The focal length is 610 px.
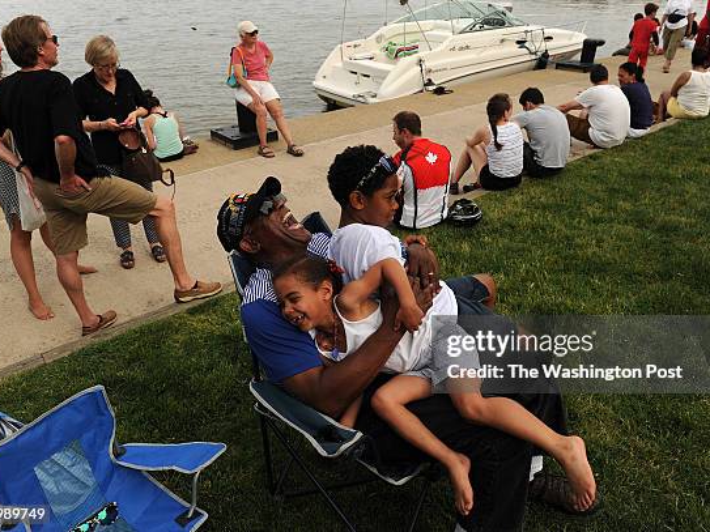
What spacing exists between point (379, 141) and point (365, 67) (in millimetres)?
5480

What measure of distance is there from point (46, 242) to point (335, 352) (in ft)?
10.3

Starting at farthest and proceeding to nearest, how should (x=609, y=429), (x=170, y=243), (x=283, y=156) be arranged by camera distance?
(x=283, y=156) → (x=170, y=243) → (x=609, y=429)

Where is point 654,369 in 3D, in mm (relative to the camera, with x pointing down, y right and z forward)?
(583, 1690, 3413)

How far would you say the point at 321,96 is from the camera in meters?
13.3

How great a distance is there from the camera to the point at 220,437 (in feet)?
10.1

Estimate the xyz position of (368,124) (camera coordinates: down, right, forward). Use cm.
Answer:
(-209, 19, 900)

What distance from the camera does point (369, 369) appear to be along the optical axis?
7.21 ft

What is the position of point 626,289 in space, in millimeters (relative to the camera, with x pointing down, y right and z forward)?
(162, 1873, 4166)

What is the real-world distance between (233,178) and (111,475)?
4.69 metres

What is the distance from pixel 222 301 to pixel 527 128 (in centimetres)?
380

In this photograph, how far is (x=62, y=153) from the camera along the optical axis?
3.33 meters

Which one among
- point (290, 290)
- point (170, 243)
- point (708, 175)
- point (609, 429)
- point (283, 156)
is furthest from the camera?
point (283, 156)

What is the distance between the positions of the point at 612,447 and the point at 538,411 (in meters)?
0.80

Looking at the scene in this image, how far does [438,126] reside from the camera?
8866 mm

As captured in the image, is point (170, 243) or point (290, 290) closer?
point (290, 290)

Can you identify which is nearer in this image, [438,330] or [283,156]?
[438,330]

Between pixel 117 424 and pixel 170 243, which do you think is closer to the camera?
pixel 117 424

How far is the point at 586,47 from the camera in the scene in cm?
1270

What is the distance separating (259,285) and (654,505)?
1925 millimetres

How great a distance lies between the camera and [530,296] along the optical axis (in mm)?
4120

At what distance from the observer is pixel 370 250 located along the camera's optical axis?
249 centimetres

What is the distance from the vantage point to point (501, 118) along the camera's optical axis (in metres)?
5.84
